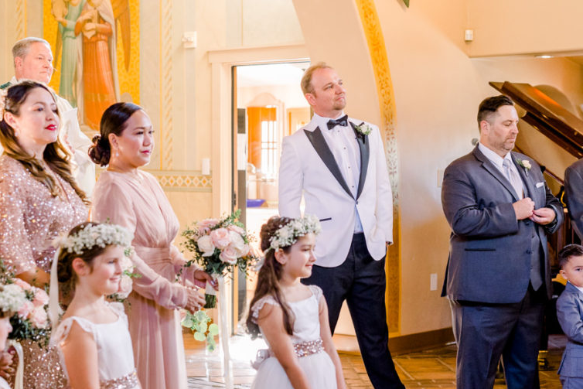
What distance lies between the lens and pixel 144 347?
344 centimetres

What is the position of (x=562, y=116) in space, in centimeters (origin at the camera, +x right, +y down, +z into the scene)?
(189, -54, 638)

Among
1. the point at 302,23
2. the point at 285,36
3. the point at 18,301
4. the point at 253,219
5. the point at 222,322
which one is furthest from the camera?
the point at 253,219

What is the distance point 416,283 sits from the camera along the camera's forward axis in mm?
7064

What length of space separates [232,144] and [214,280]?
4938 mm

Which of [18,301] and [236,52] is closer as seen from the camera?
[18,301]

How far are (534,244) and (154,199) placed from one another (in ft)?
7.16

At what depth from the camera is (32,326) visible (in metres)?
2.85

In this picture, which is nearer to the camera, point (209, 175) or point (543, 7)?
point (543, 7)

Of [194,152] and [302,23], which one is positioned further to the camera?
[194,152]

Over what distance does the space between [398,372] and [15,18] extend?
17.4 feet

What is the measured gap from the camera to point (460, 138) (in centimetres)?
751

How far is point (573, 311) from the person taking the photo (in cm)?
449

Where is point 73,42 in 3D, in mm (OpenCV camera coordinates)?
(-2043, -1422, 8784)

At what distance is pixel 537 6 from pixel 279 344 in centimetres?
462

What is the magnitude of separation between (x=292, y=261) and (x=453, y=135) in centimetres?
416

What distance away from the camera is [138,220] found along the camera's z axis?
339 centimetres

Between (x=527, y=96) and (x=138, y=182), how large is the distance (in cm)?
391

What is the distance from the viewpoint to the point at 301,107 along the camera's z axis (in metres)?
11.8

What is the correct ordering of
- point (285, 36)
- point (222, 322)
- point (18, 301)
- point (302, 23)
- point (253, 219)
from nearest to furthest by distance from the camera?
point (18, 301)
point (222, 322)
point (302, 23)
point (285, 36)
point (253, 219)

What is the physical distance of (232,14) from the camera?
8.46 metres

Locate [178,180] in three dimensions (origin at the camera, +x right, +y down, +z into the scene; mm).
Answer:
(-1038, -128, 8564)

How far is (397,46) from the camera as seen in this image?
22.1 feet
